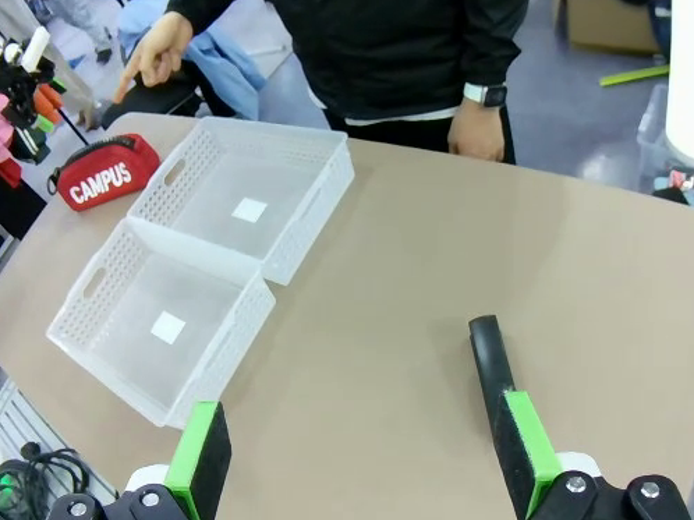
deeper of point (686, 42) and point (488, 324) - Point (686, 42).
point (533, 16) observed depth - 2.287 meters.
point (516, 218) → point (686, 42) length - 0.495 meters.
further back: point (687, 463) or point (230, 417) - Point (230, 417).
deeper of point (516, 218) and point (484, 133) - Point (484, 133).
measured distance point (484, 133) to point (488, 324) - 0.363 meters.
